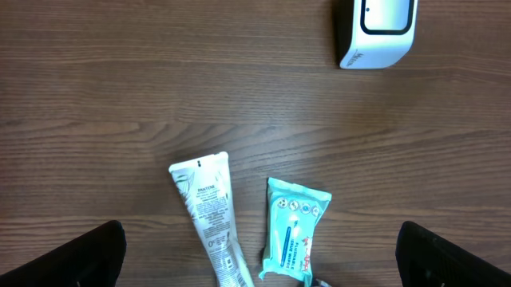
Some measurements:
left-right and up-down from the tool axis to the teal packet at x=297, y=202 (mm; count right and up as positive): (+55, -150)
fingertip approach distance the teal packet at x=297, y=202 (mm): 205
